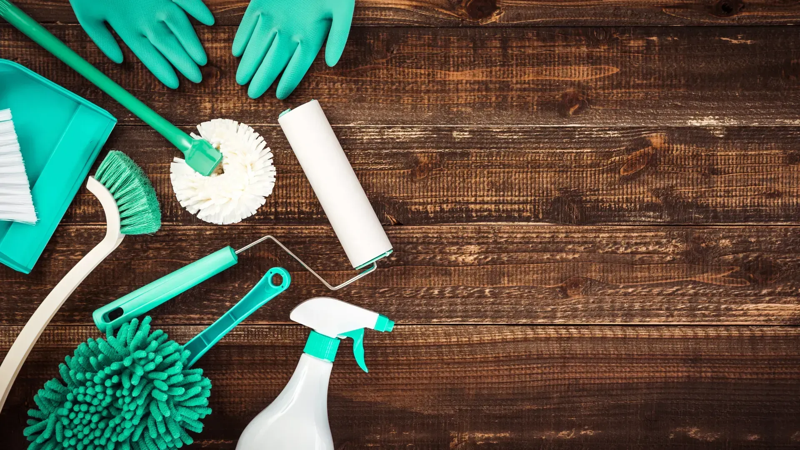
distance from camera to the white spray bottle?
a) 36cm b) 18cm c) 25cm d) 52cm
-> d
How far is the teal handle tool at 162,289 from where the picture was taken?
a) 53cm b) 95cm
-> a
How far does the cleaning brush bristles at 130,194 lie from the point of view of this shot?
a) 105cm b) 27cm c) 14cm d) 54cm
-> d
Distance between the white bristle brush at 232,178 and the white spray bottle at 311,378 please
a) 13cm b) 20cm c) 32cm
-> b
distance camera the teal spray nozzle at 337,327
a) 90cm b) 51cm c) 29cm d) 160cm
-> b
